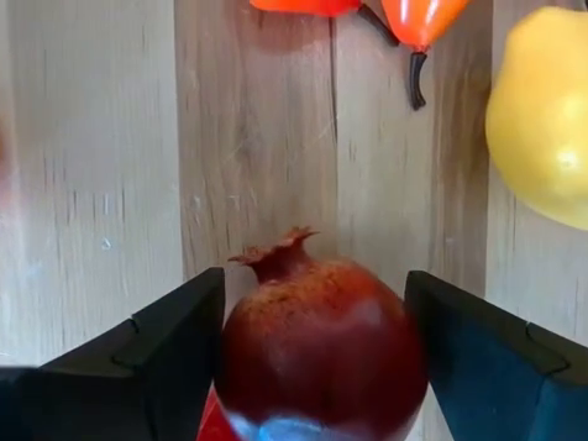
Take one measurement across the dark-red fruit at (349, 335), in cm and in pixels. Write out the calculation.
Actual size: about 4.2 cm
Endpoints: (221, 335), (419, 335)
Apparent size = 419 - 221 = 198 px
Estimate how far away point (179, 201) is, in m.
0.111
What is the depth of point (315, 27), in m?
0.109
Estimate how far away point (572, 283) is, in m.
0.119
